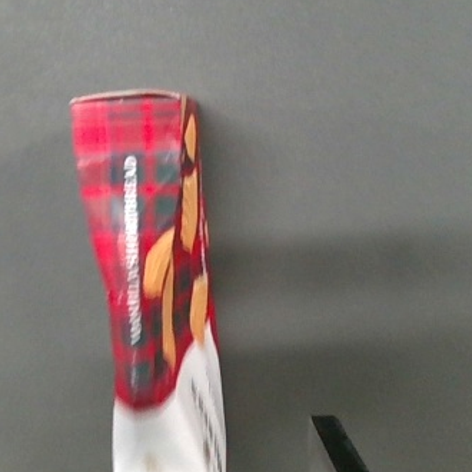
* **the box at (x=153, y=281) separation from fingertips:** 6 cm
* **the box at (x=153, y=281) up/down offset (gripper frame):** 3 cm up
